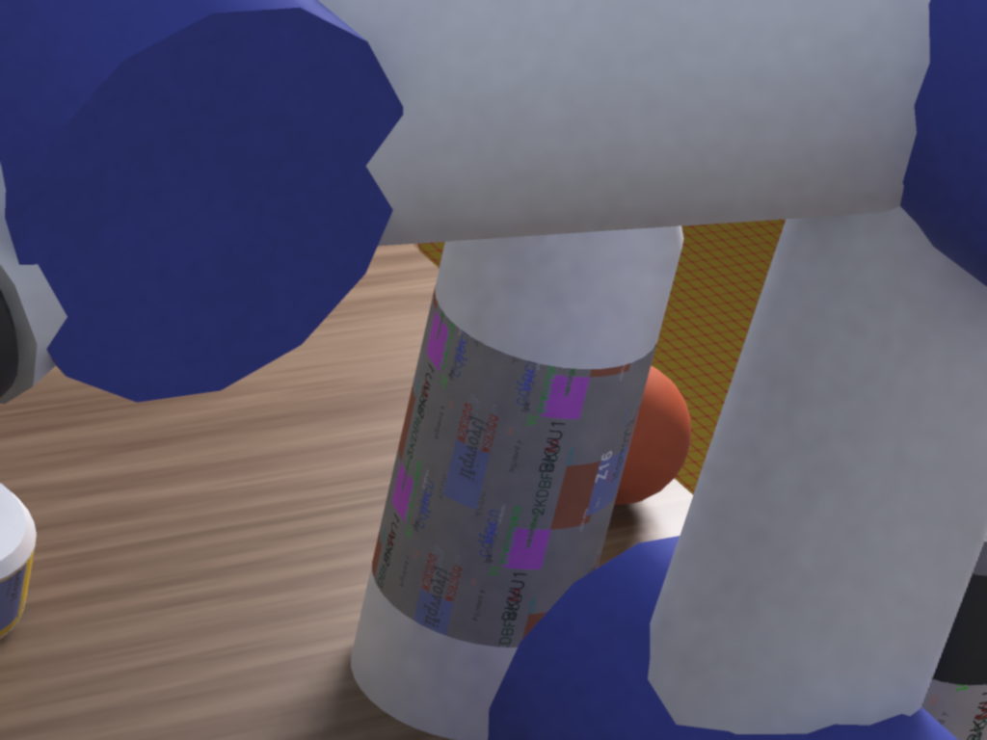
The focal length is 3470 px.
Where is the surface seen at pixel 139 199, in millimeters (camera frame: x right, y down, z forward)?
(-82, -40, 806)

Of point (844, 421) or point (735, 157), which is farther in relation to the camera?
point (844, 421)

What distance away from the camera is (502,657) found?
3.854ft

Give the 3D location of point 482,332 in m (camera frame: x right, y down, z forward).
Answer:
(-0.004, -0.012, 1.121)

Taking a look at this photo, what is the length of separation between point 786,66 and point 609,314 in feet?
0.85

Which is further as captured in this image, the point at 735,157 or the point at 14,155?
the point at 735,157

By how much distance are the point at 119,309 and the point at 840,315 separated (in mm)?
208

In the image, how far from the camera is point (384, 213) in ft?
2.80

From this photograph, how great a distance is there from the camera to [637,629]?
1009 mm

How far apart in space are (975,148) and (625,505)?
0.51m

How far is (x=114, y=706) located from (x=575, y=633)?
0.703 feet

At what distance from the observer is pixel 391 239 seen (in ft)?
2.85

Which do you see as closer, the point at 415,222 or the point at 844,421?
the point at 415,222

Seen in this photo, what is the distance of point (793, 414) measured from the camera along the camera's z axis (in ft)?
3.08

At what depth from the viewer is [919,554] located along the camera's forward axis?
3.112 feet

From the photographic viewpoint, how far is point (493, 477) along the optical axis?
1.14 metres

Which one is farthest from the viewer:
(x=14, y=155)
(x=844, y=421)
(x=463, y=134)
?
(x=844, y=421)

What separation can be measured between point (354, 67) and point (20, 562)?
395 mm

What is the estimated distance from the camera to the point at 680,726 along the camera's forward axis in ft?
3.23

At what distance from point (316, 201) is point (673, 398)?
504 millimetres

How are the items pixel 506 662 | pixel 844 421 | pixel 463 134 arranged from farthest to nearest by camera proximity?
pixel 506 662 → pixel 844 421 → pixel 463 134

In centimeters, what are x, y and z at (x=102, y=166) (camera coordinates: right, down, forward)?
(-9.0, -4.7, 79.5)

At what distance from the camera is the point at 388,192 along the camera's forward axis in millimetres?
849
